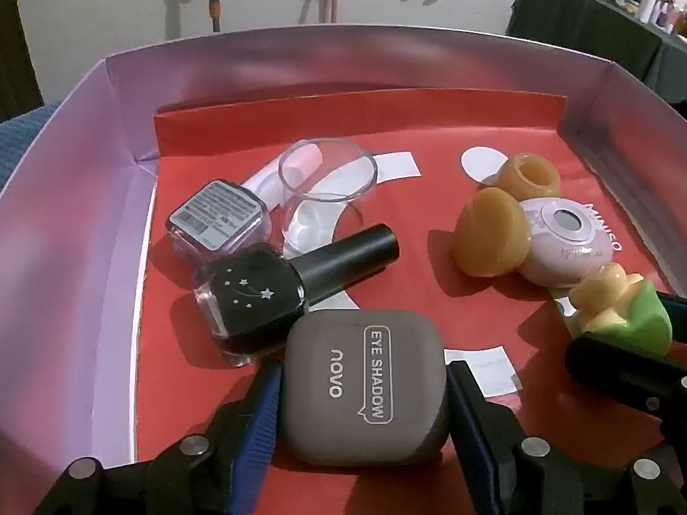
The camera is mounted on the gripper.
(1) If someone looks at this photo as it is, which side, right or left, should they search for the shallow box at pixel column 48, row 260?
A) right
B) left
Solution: B) left
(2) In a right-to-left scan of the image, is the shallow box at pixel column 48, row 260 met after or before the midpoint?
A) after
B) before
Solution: A) after
